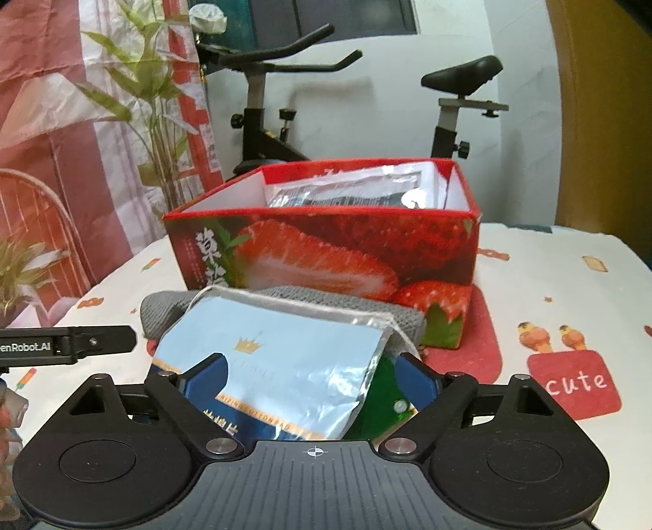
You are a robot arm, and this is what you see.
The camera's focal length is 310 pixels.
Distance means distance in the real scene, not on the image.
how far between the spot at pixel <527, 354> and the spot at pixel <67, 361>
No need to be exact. 14 inches
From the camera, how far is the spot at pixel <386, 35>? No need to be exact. 32 inches
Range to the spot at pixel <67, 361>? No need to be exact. 5 inches
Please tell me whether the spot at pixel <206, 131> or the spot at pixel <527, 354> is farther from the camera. The spot at pixel <206, 131>
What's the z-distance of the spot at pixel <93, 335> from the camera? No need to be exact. 6 inches
